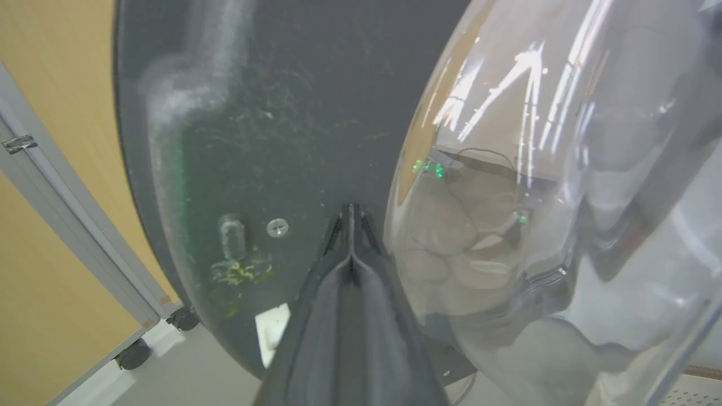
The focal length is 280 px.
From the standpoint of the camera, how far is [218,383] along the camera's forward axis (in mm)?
559

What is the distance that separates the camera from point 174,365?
599 mm

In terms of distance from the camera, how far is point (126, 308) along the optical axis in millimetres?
472

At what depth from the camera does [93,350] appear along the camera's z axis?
473mm

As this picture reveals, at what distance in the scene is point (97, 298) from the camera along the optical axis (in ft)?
1.426

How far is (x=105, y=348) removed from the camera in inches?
19.08

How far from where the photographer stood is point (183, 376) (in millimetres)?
576

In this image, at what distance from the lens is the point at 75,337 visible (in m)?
0.441
